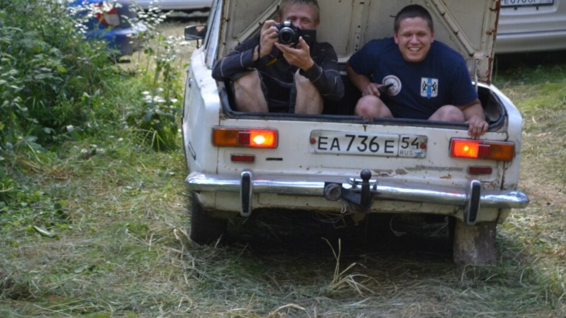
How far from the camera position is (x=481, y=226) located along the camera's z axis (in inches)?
207

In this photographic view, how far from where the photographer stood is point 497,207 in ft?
16.1

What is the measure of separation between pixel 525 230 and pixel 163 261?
242 centimetres

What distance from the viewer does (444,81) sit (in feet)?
18.2

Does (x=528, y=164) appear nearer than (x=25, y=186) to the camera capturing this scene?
No

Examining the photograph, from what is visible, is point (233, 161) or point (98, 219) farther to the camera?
point (98, 219)

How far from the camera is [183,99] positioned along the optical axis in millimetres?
7746

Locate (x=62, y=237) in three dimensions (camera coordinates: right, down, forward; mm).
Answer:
(-1313, 470, 5640)

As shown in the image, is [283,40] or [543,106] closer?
[283,40]

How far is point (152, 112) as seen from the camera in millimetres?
8147

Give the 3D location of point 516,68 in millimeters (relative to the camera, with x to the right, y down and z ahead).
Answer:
(2892, -1121, 11845)

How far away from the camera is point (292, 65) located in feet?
17.7

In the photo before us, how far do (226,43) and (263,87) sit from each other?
0.53 m

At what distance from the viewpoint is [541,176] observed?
7.56 m

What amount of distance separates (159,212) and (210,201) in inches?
49.6

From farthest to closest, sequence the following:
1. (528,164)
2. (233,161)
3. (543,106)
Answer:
1. (543,106)
2. (528,164)
3. (233,161)

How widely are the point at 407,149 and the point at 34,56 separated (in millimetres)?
4267

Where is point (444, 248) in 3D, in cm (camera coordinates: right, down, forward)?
(100, 55, 588)

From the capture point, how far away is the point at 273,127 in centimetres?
489

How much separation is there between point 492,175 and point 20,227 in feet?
9.16

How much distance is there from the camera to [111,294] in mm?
4670

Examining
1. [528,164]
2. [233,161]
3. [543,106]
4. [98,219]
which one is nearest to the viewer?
[233,161]

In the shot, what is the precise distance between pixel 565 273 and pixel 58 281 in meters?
2.75
